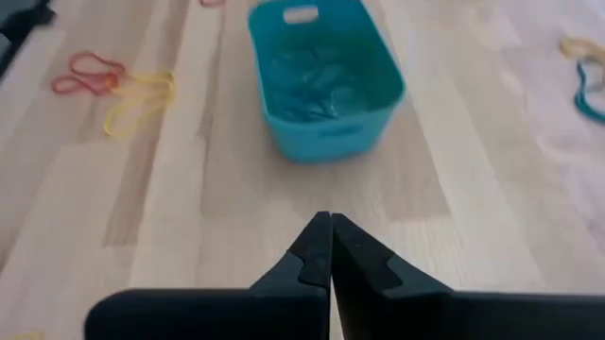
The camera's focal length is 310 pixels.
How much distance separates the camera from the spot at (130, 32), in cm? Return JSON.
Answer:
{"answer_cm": 35.8}
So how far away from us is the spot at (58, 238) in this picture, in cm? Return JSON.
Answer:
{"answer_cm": 23.1}
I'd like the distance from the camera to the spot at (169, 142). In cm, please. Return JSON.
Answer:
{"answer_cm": 27.3}
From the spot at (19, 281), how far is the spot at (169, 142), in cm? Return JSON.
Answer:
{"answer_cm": 14.5}
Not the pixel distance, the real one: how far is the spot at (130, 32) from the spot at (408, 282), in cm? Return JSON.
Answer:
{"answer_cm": 41.7}
